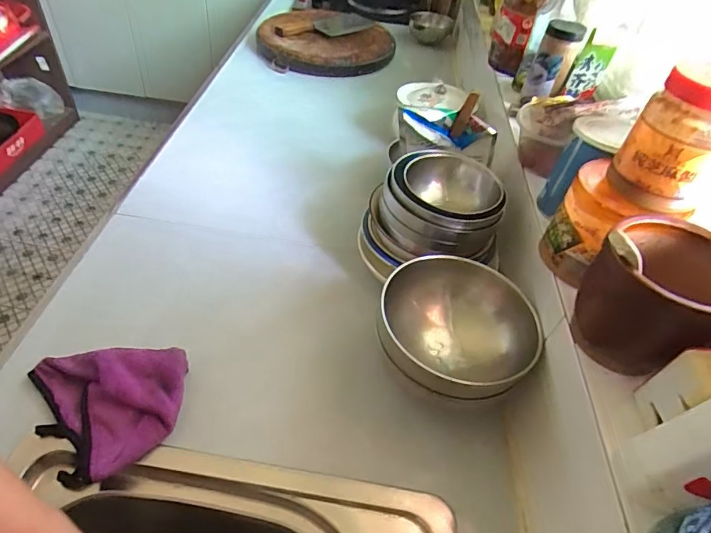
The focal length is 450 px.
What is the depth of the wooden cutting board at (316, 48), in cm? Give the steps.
Opposite edges: (256, 32), (394, 55)
Physical span ≈ 36.4 cm
Apparent span = √((394 − 256)² + (55 − 32)²) = 140 px
Distance = focal length × physical span / apparent span = 450 × 36.4 / 140 = 117.0 cm
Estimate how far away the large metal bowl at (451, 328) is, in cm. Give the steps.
Opposite edges: (378, 328), (542, 328)
Physical span ≈ 18.3 cm
Apparent span = 542 − 378 = 164 px
Distance = focal length × physical span / apparent span = 450 × 18.3 / 164 = 50.2 cm
